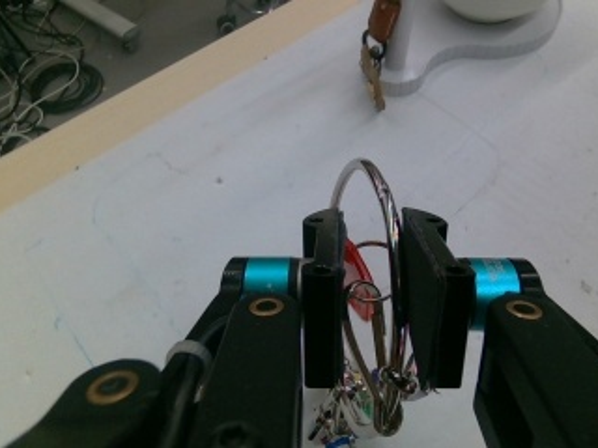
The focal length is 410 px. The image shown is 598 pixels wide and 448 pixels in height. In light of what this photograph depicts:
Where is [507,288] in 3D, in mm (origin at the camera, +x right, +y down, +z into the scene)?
(42, 13, 79)

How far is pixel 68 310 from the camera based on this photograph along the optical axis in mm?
292

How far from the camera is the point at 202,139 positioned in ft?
1.177

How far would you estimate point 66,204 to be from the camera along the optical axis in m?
0.336

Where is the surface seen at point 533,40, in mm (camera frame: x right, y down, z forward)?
(228, -179, 373)

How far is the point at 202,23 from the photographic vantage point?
1472 millimetres

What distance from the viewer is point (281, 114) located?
0.366 meters

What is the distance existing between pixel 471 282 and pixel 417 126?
29.7cm

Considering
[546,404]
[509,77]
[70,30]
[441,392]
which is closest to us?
[546,404]

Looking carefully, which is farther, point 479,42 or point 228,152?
point 479,42

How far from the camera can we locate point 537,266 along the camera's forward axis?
275mm

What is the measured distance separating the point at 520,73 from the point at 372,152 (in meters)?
0.174

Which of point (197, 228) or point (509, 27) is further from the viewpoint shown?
point (509, 27)

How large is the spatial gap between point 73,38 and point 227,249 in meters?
1.522

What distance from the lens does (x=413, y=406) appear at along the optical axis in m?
0.240

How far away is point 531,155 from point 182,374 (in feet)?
1.126

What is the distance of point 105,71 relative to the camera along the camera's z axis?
1379 millimetres
